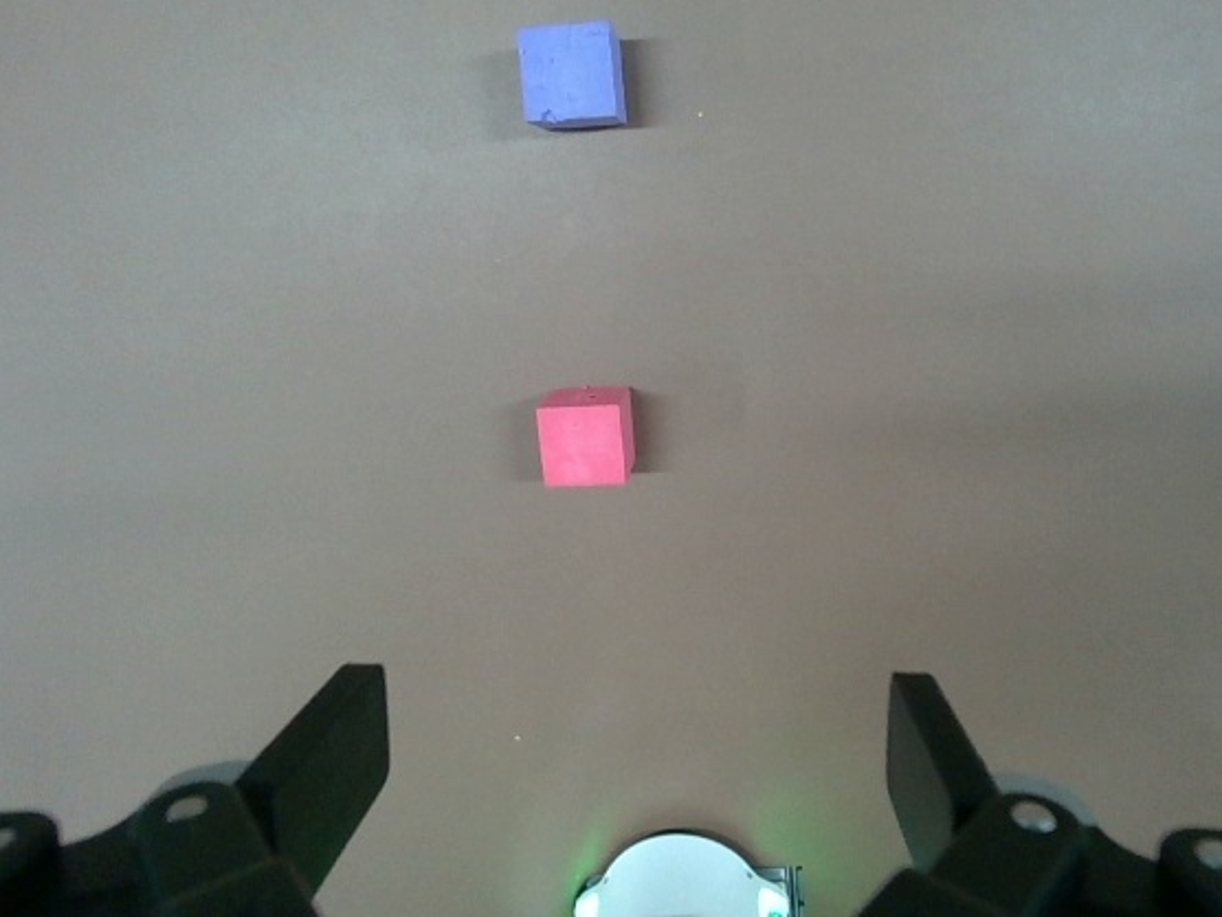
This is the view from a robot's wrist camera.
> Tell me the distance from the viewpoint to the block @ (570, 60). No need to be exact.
Somewhere near 55 centimeters.
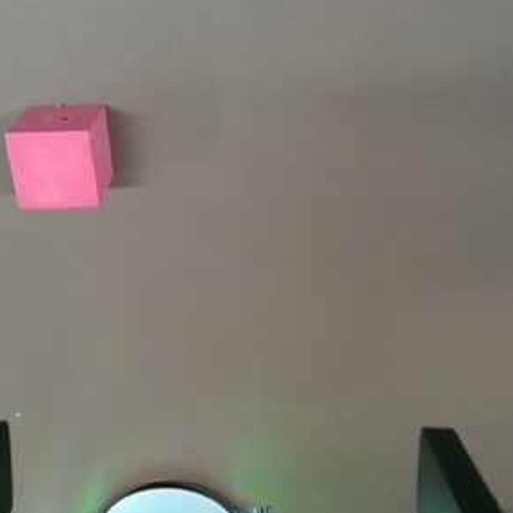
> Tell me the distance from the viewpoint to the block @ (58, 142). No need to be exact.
Somewhere near 48 centimeters.
